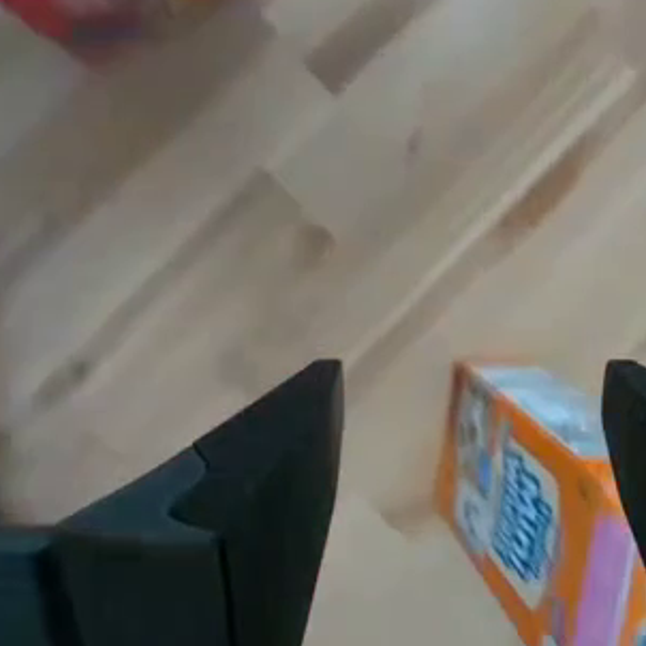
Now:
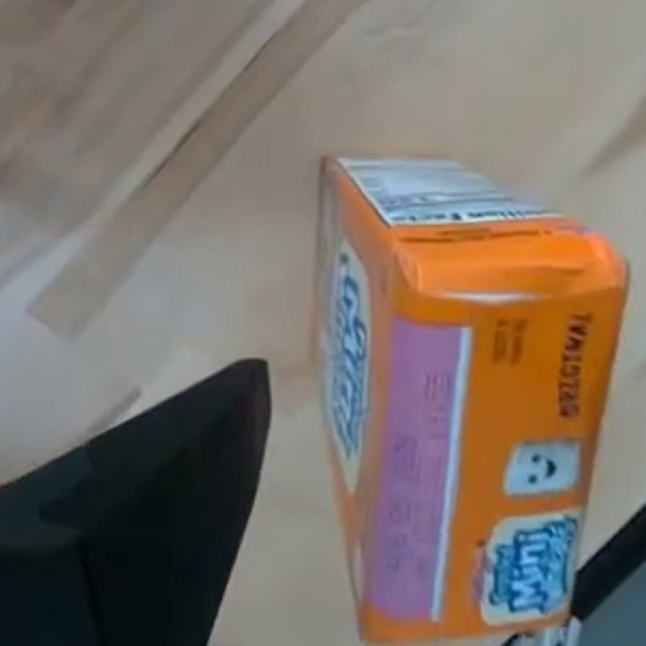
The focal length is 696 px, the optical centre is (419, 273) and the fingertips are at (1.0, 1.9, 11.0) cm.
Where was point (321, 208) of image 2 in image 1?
[458, 401]
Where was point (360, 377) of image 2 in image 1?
[541, 536]
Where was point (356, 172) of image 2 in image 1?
[506, 390]
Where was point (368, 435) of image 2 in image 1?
[556, 573]
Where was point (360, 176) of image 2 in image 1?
[514, 397]
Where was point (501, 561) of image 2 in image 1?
out of view
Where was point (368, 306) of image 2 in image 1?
[557, 498]
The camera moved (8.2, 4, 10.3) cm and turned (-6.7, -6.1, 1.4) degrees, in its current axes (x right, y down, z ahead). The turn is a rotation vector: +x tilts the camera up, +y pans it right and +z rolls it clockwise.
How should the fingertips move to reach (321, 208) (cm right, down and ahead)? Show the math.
In image 1: (458, 401)
Lens distortion: small
With the camera's turn undone = (458, 401) rotated by (6.7, 6.1, -1.4) degrees = (534, 317)
Shift in x = 534 - 321 = 213 px
Pixels from centre = 534 - 419 = 115 px
Depth = (focal length × move right - pixels from centre × move ahead) / shift = (696 × 8.2 - 115 × 10.3) / 213 = (5707.2 - 1184.5) / 213 = 4522.7 / 213 = 21.2 cm
Right of the camera = (x - centre x) × depth / focal length = (321 - 419) × 21.2 / 696 = -3.0 cm
Down from the camera = (y - centre y) × depth / focal length = (208 - 273) × 21.2 / 696 = -2.0 cm
From the fingertips = (right, down, depth) - fingertips = (-3.0, -2.0, 21.2) - (1.0, 1.9, 11.0) = (-4.0, -3.9, 10.2) cm
Between the fingers? no
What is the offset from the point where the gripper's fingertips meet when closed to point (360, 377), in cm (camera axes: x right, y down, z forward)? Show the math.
In image 1: (541, 536)
Lens distortion: small
With the camera's turn undone = (541, 536) rotated by (6.7, 6.1, -1.4) degrees = (619, 448)
Shift in x = 619 - 360 = 259 px
Pixels from centre = 619 - 419 = 200 px
Depth = (focal length × move right - pixels from centre × move ahead) / shift = (696 × 8.2 - 200 × 10.3) / 259 = (5707.2 - 2060) / 259 = 3647.2 / 259 = 14.1 cm
Right of the camera = (x - centre x) × depth / focal length = (360 - 419) × 14.1 / 696 = -1.2 cm
Down from the camera = (y - centre y) × depth / focal length = (377 - 273) × 14.1 / 696 = 2.1 cm
From the fingertips = (right, down, depth) - fingertips = (-1.2, 2.1, 14.1) - (1.0, 1.9, 11.0) = (-2.2, 0.2, 3.1) cm
Between the fingers? no
